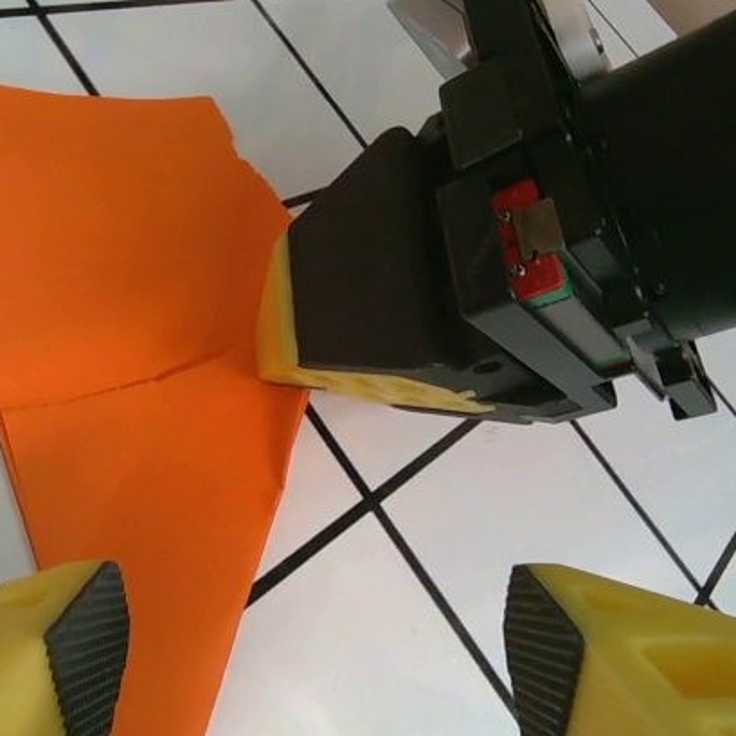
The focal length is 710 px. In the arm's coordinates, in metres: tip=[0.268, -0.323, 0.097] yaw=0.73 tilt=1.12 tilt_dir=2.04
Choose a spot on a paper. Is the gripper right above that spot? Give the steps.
Paper: at (103, 315)
Going straight down, the gripper lands at: (131, 683)
Offset right in the picture ≈ -0.021 m
Offset up in the picture ≈ 0.093 m
Picture right, in the arm's axes = (cos(yaw), sin(yaw)) = (cos(0.73), sin(0.73)) = (0.745, 0.667)
Picture up, in the arm's axes = (-sin(yaw), cos(yaw)) = (-0.667, 0.745)
Move = offset right · picture right + offset up · picture up = -0.021 · (0.745, 0.667) + 0.093 · (-0.667, 0.745) = (-0.078, 0.055) m
Goal = tip + move = (0.268, -0.323) + (-0.078, 0.055) = (0.190, -0.268) m
Distance to move = √((-0.078)² + 0.055²) = 0.095 m
Lined up (within 0.02 m)? 0.095 ≥ 0.02, so no
